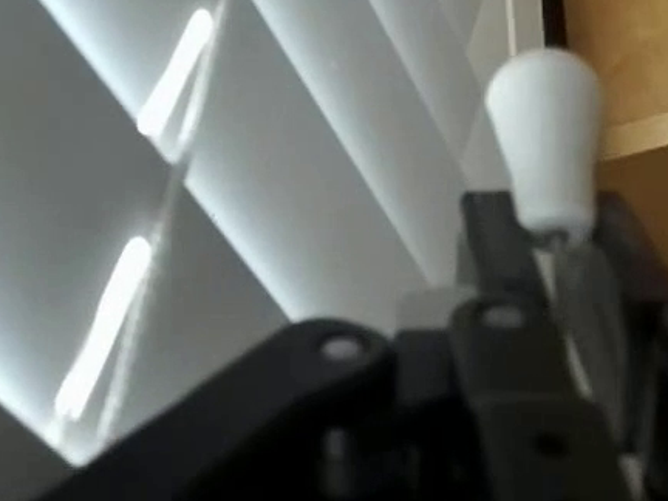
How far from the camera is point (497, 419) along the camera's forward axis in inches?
4.02

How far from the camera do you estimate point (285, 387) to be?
0.372ft

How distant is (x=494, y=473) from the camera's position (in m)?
0.095

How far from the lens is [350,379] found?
116 millimetres

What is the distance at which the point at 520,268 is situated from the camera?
0.142m

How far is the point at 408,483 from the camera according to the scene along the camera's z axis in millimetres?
126

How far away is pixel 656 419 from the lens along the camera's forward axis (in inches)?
5.23

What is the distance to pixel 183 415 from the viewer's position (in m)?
0.110

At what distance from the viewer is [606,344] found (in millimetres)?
147

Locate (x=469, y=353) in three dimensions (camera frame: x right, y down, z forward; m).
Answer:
(0.014, 0.011, 0.121)

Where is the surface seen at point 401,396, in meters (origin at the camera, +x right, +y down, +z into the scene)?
(0.007, 0.015, 0.123)

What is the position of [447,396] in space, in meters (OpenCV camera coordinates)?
(0.012, 0.015, 0.122)
